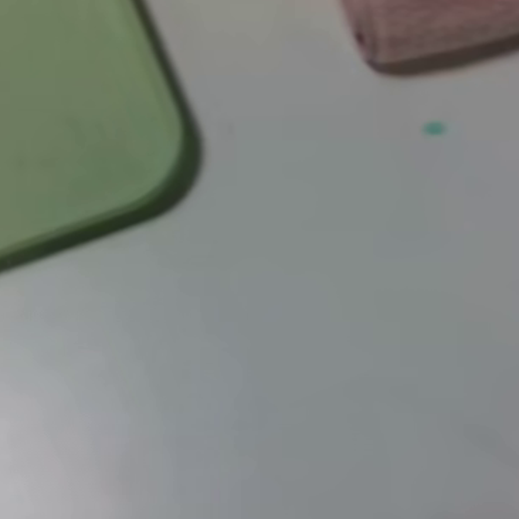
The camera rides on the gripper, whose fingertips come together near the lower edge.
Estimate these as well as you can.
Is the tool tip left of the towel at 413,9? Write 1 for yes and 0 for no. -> 1
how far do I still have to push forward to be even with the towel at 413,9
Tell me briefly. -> It's 26.4 cm.
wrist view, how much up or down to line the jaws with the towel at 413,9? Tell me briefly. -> Go 4.9 cm up.
